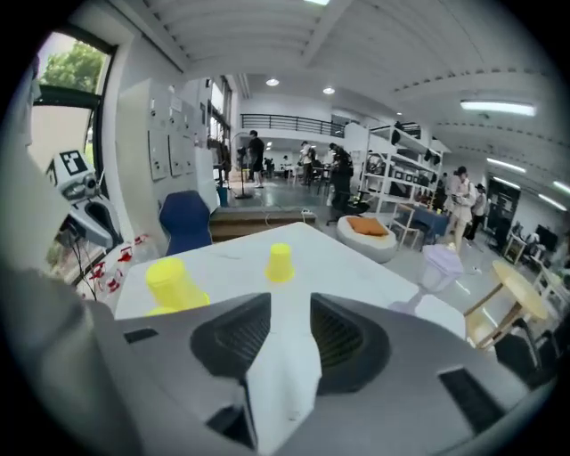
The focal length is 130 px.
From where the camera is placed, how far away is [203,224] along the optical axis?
1.13 m

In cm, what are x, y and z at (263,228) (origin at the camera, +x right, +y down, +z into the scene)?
(-39.7, 3.1, 200.8)

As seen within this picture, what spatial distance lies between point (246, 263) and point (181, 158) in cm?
158.2

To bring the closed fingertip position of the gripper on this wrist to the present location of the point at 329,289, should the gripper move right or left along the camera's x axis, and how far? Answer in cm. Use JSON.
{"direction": "right", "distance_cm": 10.3}

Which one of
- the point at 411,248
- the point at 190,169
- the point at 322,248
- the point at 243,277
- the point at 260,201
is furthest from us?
the point at 260,201

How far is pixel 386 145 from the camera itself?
13.834 ft

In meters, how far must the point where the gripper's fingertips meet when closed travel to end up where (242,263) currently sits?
0.29

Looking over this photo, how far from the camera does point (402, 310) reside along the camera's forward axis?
0.20 meters

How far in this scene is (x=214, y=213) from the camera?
211.8cm

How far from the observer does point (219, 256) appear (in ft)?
1.25

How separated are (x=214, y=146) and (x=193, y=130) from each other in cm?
162.8

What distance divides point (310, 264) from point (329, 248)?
11.0cm

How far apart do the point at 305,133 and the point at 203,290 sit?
574.3cm

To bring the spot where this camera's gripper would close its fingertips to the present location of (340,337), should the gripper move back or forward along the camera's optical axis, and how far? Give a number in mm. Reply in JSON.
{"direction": "back", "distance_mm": 36}

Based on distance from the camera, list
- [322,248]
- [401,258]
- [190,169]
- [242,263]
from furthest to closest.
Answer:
[401,258]
[190,169]
[322,248]
[242,263]

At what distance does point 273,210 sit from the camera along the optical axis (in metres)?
2.37

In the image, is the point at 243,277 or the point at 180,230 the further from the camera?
the point at 180,230

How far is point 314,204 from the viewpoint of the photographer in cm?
290.8

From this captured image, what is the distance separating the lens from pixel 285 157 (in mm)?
4872

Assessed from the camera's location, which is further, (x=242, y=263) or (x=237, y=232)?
(x=237, y=232)

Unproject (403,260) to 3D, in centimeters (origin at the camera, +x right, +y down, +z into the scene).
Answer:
(160.4, 47.9, 152.2)

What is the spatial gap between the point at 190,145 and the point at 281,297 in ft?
6.43

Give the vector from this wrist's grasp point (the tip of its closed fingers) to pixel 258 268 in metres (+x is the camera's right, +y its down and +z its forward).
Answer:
(-0.076, 0.061, 0.244)

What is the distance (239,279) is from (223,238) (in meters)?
1.71

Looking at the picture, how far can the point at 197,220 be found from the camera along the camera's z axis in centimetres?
108.1

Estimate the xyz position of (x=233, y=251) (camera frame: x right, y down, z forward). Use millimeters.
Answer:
(-178, 80, 407)

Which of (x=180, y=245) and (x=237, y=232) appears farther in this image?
(x=237, y=232)
